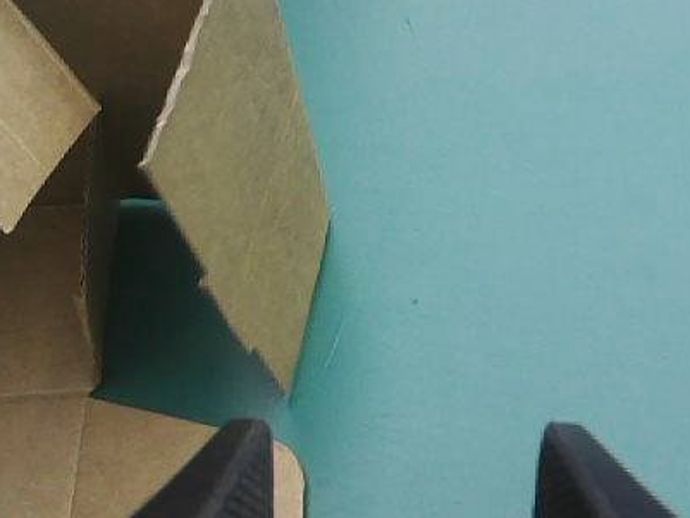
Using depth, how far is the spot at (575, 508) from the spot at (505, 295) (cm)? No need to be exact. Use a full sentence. Between the spot at (575, 508) and the spot at (505, 295), the distance is 29 cm.
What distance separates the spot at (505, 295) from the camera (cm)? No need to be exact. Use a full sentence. The range from the camera to the spot at (505, 295) is 39 cm.
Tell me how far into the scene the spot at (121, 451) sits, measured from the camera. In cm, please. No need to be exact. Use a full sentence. The photo places the spot at (121, 451) at a depth of 37 cm.
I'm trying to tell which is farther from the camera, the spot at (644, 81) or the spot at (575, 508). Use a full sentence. Comparing the spot at (644, 81) with the spot at (575, 508), the object at greater depth is the spot at (644, 81).
